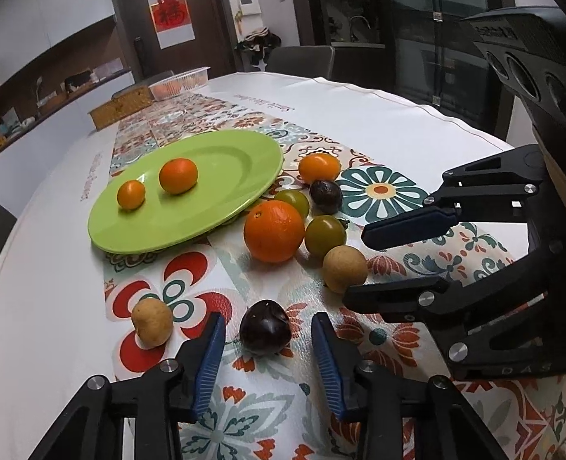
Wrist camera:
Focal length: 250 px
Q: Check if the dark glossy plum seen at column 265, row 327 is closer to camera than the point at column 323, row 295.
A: yes
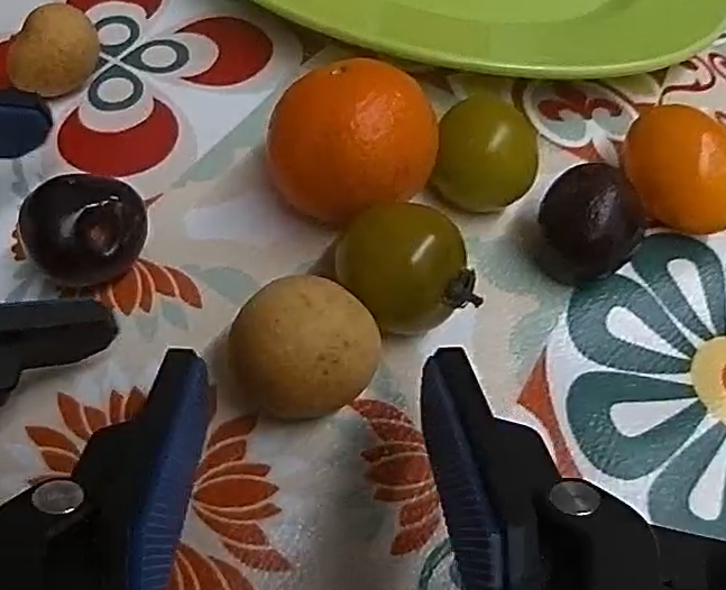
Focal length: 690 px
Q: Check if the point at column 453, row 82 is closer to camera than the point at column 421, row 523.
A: no
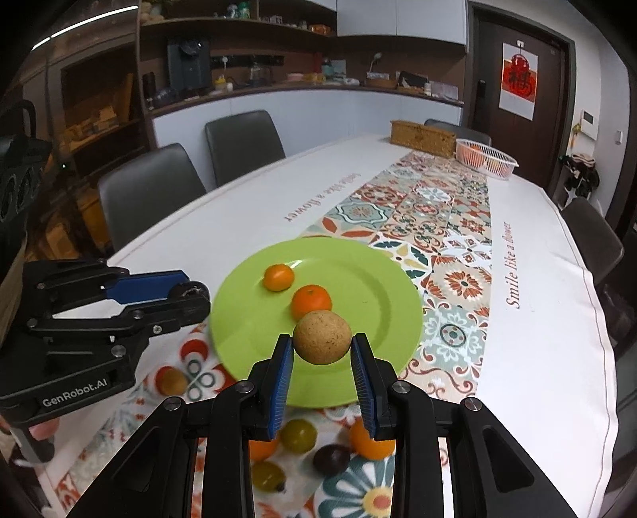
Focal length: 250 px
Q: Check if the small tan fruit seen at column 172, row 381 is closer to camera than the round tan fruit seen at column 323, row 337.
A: no
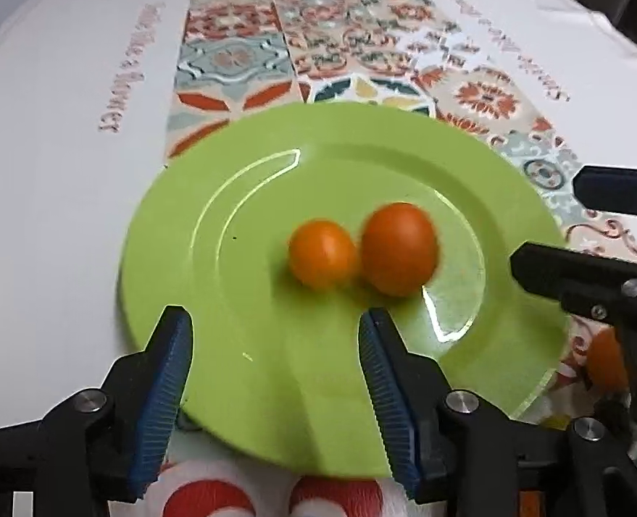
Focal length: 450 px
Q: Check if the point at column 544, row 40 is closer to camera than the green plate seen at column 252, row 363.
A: no
